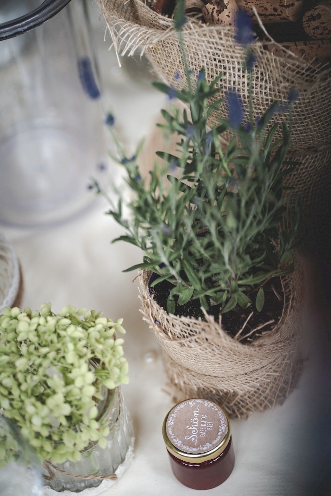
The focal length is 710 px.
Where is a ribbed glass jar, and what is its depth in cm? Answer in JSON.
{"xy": [95, 453], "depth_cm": 52.7}
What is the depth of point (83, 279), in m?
0.712
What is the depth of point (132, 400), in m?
0.615
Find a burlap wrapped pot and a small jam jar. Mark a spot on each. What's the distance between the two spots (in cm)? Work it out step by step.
Burlap wrapped pot: at (228, 356), depth ≈ 52.0 cm
Small jam jar: at (199, 444), depth ≈ 52.0 cm
Gap in the image plane ≈ 6.7 cm
Depth gap = 52.0 − 52.0 = 0.0 cm
Total distance = √(gap in the image plane² + depth gap²) = √(6.7² + 0.0²) = 6.7 cm
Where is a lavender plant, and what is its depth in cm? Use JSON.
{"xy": [214, 195], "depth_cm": 53.4}
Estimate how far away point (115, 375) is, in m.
0.488
